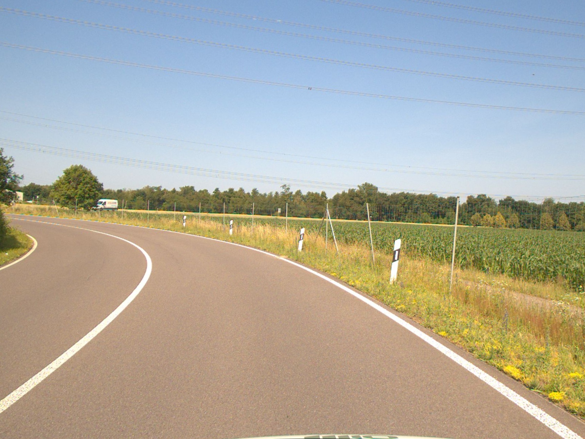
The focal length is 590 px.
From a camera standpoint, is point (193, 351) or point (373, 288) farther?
point (373, 288)

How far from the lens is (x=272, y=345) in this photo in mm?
7099

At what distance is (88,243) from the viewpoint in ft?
99.4

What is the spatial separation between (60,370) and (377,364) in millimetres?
3278

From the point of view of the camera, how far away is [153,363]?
643 cm

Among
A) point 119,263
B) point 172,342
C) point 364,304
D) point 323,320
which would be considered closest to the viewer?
point 172,342

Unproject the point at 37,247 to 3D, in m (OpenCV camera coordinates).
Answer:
(-11.77, 1.24, 27.91)

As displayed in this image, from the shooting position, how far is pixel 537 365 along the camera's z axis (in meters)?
5.74

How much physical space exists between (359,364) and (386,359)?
295 mm

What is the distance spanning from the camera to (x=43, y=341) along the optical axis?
7624mm

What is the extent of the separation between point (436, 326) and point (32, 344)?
206 inches

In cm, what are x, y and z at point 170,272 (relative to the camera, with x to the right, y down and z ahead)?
(-335, 138, 1638)

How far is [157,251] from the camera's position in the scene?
24.8 meters

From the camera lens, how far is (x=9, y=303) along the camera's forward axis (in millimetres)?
11155

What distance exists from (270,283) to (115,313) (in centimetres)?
428

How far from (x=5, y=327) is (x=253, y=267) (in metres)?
9.33

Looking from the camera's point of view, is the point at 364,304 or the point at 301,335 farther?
the point at 364,304

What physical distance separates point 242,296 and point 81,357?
191 inches

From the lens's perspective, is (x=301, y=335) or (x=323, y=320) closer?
(x=301, y=335)

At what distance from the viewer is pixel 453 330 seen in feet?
24.5

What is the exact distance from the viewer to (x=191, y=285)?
1336 cm

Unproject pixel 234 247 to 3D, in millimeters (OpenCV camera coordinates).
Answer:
(-2536, 1177, 26082)

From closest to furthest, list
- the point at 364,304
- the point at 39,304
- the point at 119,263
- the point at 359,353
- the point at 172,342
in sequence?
the point at 359,353
the point at 172,342
the point at 364,304
the point at 39,304
the point at 119,263
